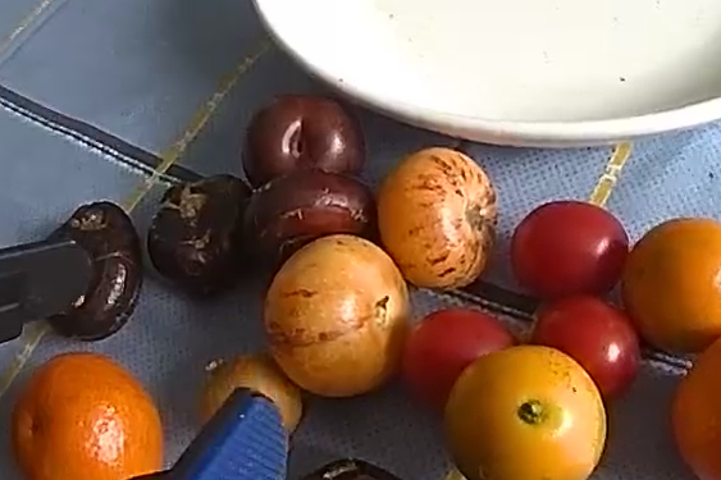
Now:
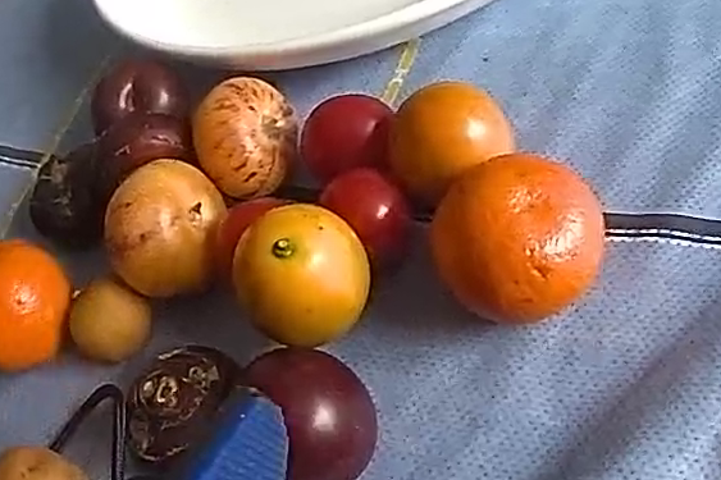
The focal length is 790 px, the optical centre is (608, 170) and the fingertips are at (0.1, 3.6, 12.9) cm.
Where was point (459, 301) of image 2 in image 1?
[690, 469]
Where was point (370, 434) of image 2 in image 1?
out of view
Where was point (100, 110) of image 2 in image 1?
[258, 149]
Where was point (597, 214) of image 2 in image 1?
out of view
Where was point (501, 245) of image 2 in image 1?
out of view
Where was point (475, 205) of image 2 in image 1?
out of view
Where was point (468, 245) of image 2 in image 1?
out of view
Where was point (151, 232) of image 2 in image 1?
[334, 332]
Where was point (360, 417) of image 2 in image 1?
out of view
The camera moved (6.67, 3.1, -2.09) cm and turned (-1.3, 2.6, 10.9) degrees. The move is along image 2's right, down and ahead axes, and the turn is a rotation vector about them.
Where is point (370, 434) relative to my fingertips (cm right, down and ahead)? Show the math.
Match in image 1: out of view, so can't triangulate
Depth by eye ≈ 18.8 cm
Right of the camera ≈ -6.1 cm
Down from the camera ≈ 6.8 cm
From the fingertips = (right, down, depth) - fingertips = (-6.1, 6.8, 18.8) - (0.1, 3.6, 12.9) = (-6.2, 3.2, 5.9) cm
Would closing now pinch that exact spot? no
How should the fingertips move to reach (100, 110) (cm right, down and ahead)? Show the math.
Match in image 1: (258, 149)
Lens distortion: too large to triangulate
Depth by eye ≈ 24.5 cm
Right of the camera ≈ -18.6 cm
Down from the camera ≈ -2.2 cm
From the fingertips = (right, down, depth) - fingertips = (-18.6, -2.2, 24.5) - (0.1, 3.6, 12.9) = (-18.7, -5.8, 11.6) cm
Would closing now pinch that exact spot? no
